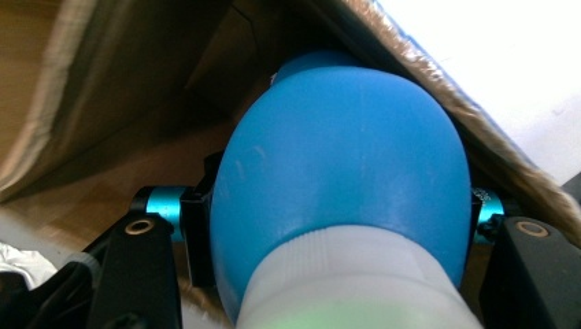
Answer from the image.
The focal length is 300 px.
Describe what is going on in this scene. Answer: A gripper with black fingers is on either side of a rounded blue object whose pale, translucent top points toward the camera. Brown cardboard surrounds it, and a bright white area fills the upper right corner.
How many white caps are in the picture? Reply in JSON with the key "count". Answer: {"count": 1}
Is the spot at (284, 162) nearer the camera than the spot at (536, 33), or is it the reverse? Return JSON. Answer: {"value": "spot at (284, 162)"}
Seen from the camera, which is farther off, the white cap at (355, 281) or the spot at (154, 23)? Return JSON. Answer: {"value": "spot at (154, 23)"}
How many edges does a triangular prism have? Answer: A triangular prism has nine edges.
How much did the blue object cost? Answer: The photo can't tell me that.
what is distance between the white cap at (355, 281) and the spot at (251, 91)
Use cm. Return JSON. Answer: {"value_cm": 19.5}
